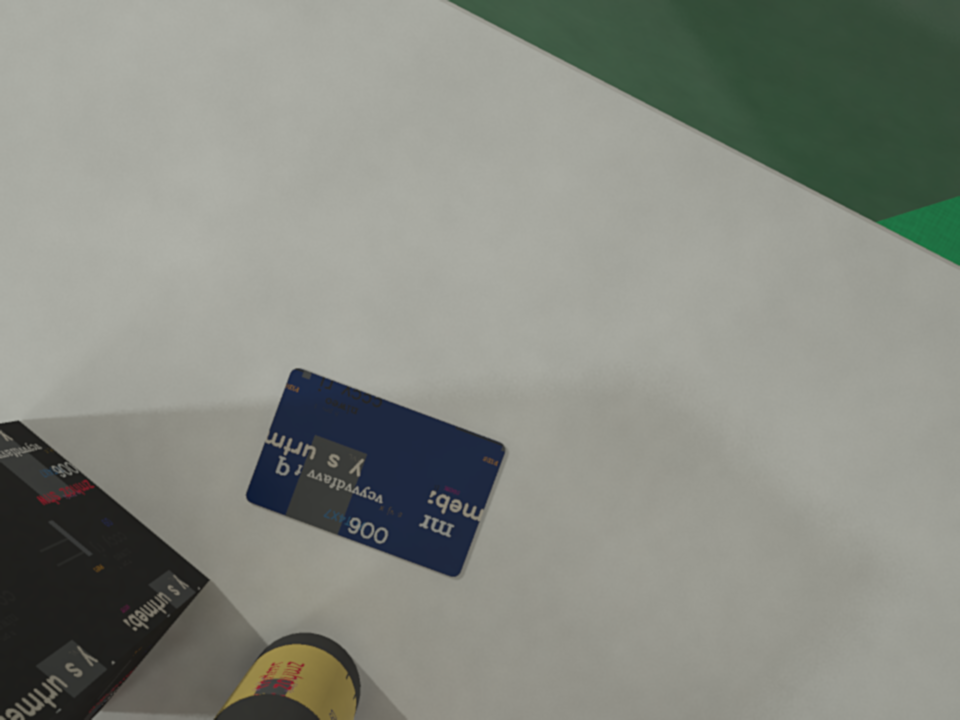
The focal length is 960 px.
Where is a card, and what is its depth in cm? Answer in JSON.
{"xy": [375, 472], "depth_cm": 35.9}
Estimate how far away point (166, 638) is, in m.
0.361
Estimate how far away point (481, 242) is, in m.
0.359
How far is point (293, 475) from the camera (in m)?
0.359
